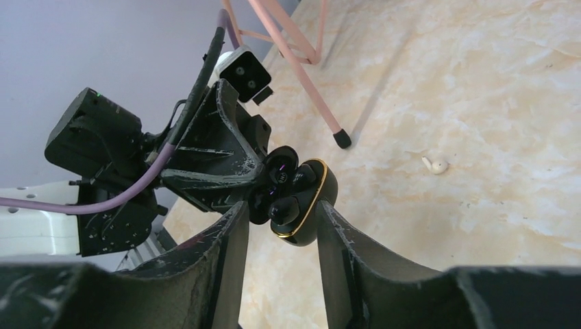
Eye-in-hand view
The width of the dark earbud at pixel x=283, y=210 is 1.7cm.
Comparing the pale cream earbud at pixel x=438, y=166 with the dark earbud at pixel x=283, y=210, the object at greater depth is the pale cream earbud.
